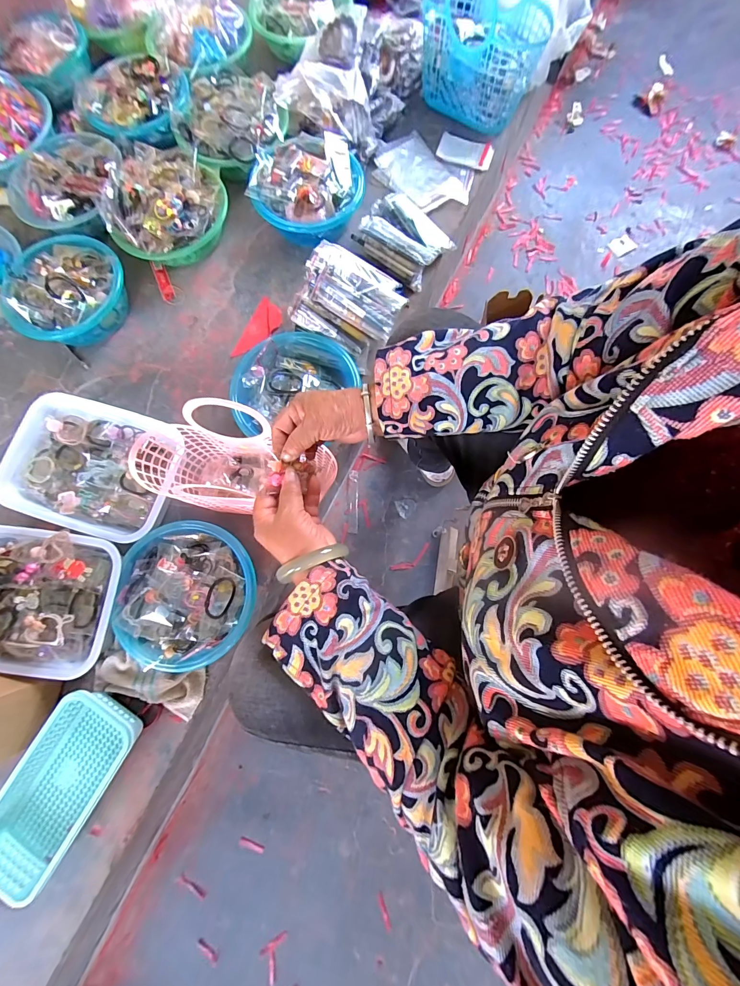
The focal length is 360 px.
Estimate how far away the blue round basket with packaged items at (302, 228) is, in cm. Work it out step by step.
Endpoints: (257, 214), (363, 168)
Actual size ≈ 23.9 cm
Size in the image = √((363 − 257)² + (214 − 168)²) = 116 px
Distance = focal length × actual size / size in the image = 360 × 23.9 / 116 = 74.2 cm
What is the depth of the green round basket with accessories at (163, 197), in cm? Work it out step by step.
Endpoints: (98, 204), (228, 204)
Actual size ≈ 26.5 cm
Size in the image = 228 − 98 = 130 px
Distance = focal length × actual size / size in the image = 360 × 26.5 / 130 = 73.4 cm
